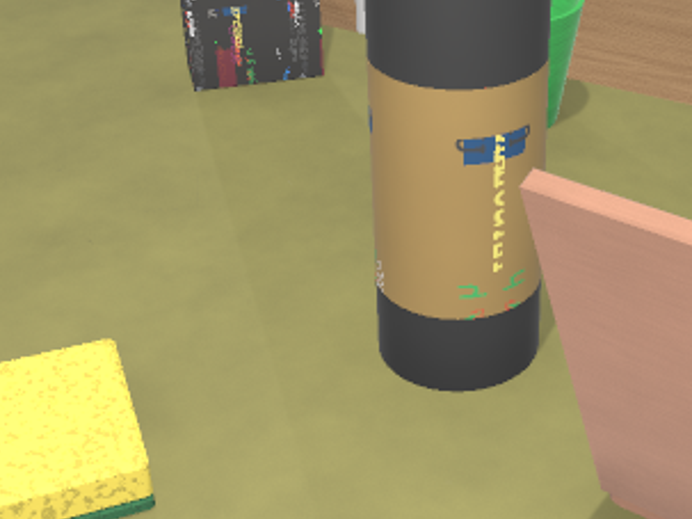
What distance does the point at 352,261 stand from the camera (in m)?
0.67

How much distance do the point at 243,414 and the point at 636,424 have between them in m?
0.19

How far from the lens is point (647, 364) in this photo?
403 millimetres

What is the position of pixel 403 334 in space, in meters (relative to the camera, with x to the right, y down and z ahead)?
(0.026, 0.033, 0.569)

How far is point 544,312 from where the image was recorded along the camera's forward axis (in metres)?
0.62

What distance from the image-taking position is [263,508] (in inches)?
20.54

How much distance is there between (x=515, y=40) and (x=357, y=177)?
26.4 centimetres

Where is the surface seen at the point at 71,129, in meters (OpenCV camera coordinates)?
(-0.165, -0.080, 0.805)

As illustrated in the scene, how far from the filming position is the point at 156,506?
0.53 m

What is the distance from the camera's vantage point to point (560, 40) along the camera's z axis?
0.73 metres

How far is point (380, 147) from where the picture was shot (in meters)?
0.53

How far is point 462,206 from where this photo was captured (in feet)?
1.71

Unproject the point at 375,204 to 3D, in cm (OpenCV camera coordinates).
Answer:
(1.3, -2.4, 55.2)

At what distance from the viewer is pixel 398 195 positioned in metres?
0.53
